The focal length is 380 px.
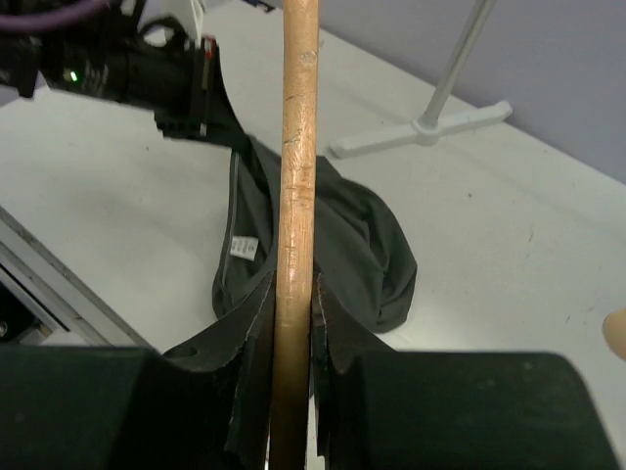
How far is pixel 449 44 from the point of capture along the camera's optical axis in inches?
28.21

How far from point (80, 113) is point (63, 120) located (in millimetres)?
31

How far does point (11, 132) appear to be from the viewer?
2.002 feet

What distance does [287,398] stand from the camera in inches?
4.28

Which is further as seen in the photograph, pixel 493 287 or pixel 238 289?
pixel 493 287

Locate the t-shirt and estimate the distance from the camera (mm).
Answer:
(372, 235), 537 mm

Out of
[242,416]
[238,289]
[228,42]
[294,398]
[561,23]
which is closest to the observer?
[242,416]

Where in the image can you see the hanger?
[297, 148]

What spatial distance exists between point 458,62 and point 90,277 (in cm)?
59.1

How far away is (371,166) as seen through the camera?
64.0 cm

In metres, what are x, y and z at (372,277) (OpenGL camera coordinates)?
(0.075, -0.047, -0.490)

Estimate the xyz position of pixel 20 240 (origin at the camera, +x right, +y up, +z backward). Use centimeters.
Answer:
(-40.6, 0.1, -52.4)

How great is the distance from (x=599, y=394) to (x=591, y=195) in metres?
0.346

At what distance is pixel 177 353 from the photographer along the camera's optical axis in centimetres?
7.4

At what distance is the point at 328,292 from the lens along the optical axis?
124mm

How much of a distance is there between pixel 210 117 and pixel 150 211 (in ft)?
0.742

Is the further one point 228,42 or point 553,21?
point 228,42

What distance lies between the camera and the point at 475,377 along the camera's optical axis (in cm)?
3.3

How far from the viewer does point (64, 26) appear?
27.7cm
